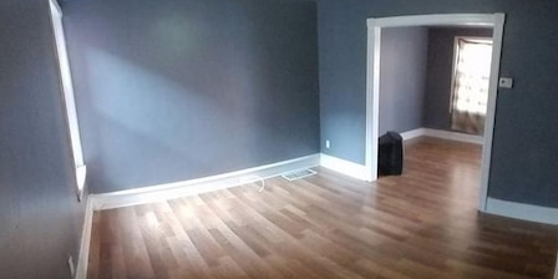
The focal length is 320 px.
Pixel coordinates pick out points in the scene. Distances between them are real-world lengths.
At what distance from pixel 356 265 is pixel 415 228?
0.90 meters

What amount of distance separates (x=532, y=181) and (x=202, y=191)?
3.64 metres

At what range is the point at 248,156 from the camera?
4.45 metres

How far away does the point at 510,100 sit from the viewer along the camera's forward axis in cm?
318

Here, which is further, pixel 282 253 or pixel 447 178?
pixel 447 178

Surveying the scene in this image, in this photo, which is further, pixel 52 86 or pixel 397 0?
pixel 397 0

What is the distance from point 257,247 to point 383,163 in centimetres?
247

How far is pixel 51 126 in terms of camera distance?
192 centimetres

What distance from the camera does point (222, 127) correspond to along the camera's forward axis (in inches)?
166

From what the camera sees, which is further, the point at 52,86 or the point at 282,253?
the point at 282,253

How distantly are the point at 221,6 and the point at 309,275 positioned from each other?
317cm

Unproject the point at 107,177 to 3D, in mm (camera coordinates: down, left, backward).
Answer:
(436, 1982, -3757)

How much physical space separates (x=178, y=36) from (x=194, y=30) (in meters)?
0.21

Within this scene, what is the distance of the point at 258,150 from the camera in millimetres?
4507

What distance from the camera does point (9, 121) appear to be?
1.17 meters

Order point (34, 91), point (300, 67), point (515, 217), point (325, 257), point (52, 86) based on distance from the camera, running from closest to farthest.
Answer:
1. point (34, 91)
2. point (52, 86)
3. point (325, 257)
4. point (515, 217)
5. point (300, 67)

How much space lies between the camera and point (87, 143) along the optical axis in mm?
3614

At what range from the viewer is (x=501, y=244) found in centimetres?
282

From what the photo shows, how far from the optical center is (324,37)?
461 centimetres

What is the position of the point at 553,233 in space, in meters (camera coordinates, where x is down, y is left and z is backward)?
(0.85, -2.49, -2.97)

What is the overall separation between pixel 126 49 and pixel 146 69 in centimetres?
29

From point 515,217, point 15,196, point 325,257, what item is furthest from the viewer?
point 515,217

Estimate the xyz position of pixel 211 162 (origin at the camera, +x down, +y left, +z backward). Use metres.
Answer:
(0.30, 0.88, -4.23)
